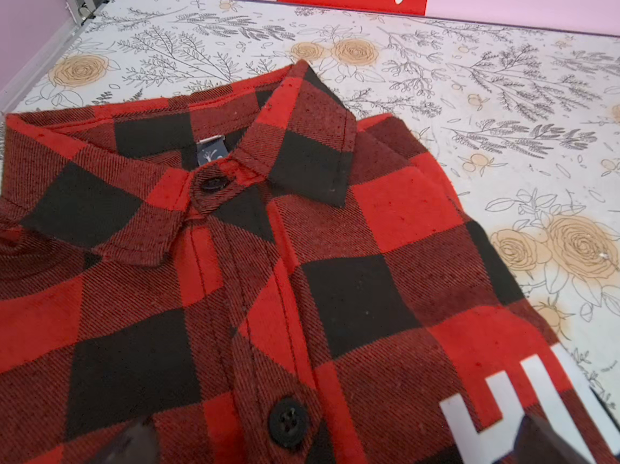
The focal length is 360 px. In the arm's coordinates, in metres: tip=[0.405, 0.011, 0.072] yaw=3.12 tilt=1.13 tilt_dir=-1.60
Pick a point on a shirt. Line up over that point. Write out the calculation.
Shirt: pixel (276, 297)
Where the gripper would land: (336, 454)
Error right in the picture: about -0.025 m
Error up in the picture: about 0.053 m
Picture right, in the arm's axes = (cos(yaw), sin(yaw)) = (cos(3.12), sin(3.12)) = (-1.000, 0.022)
Picture up, in the arm's axes = (-sin(yaw), cos(yaw)) = (-0.022, -1.000)
Move = error right * picture right + error up * picture up = -0.025 * (-1.000, 0.022) + 0.053 * (-0.022, -1.000) = (0.024, -0.054) m
Target = tip + move = (0.405, 0.011) + (0.024, -0.054) = (0.429, -0.043) m
Length of the move = sqrt(0.024^2 + (-0.054)^2) = 0.059 m
Lined up already (within 0.02 m)? 0.059 >= 0.02, so no
